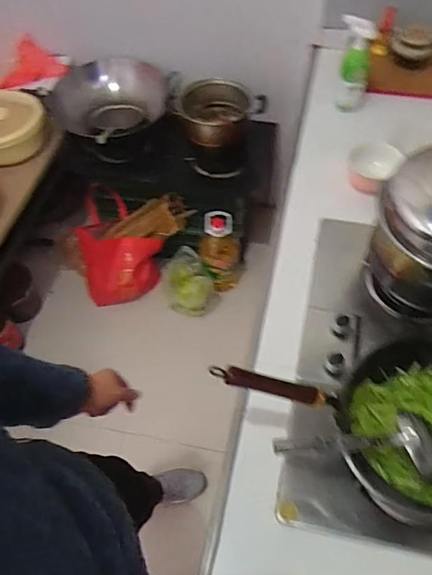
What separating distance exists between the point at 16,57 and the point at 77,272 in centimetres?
79.7

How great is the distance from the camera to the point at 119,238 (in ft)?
5.785

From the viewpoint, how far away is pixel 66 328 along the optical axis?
74.81 inches

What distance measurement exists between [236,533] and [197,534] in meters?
0.685

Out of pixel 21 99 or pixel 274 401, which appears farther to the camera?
pixel 21 99

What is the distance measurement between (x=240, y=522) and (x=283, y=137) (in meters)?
1.527

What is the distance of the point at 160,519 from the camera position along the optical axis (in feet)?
4.489

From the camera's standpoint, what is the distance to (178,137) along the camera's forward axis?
1.572 metres

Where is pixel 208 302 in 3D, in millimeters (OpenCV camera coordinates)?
(-29, 58, 1783)

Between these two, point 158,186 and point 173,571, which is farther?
point 158,186

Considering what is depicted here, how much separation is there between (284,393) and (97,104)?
1409 mm

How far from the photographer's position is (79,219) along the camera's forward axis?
186.3 cm

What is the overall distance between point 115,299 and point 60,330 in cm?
28.6

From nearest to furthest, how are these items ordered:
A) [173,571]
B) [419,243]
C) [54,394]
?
[54,394], [419,243], [173,571]

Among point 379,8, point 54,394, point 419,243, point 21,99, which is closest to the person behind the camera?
point 54,394

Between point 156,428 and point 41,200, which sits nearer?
point 156,428

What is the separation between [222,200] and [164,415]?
2.605 feet

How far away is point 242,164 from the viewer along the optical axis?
5.197 feet

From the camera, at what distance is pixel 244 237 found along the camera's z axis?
5.977 feet

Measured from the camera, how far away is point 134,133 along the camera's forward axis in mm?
1598

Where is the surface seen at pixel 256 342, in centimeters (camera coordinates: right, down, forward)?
(8.6, 11.5, 96.1)

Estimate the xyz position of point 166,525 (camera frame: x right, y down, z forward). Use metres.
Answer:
(-0.149, 0.715, 1.356)

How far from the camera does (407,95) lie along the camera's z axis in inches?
55.01
